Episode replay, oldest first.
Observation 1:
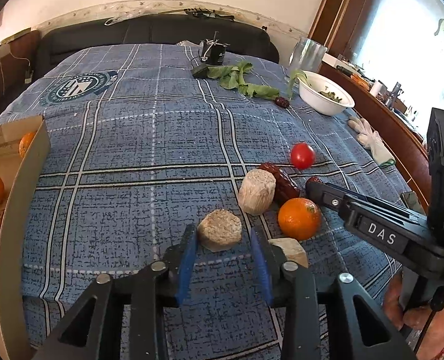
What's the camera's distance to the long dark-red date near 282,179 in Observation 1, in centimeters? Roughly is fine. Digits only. 15
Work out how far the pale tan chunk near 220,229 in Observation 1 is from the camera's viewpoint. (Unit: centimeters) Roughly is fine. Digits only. 12
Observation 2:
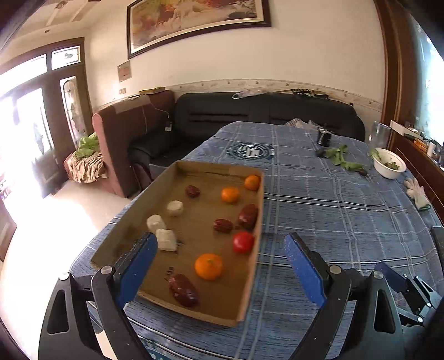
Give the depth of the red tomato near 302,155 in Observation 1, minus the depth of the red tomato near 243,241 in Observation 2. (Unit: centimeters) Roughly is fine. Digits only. -3
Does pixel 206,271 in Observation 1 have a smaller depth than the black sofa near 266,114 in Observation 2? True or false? true
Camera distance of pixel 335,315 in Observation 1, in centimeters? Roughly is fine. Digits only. 5
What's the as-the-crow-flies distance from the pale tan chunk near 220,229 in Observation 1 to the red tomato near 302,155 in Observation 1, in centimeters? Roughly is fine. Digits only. 13
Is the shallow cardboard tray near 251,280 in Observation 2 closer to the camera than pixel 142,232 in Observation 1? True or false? false
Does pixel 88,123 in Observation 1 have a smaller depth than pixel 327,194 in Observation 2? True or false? true
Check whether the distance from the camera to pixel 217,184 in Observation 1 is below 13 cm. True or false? false
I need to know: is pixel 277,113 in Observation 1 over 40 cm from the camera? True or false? false
